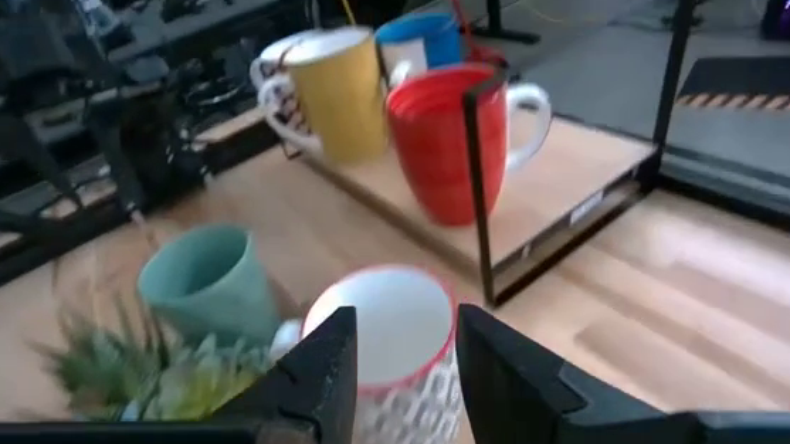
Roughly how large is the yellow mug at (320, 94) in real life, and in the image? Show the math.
True size: about 12.9 cm
Edge pixels: (312, 37), (330, 160)
Size in the image = sqrt((330 - 312)^2 + (160 - 37)^2) = 124 px
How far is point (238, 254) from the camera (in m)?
0.38
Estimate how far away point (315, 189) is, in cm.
57.0
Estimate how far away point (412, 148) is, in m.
0.33
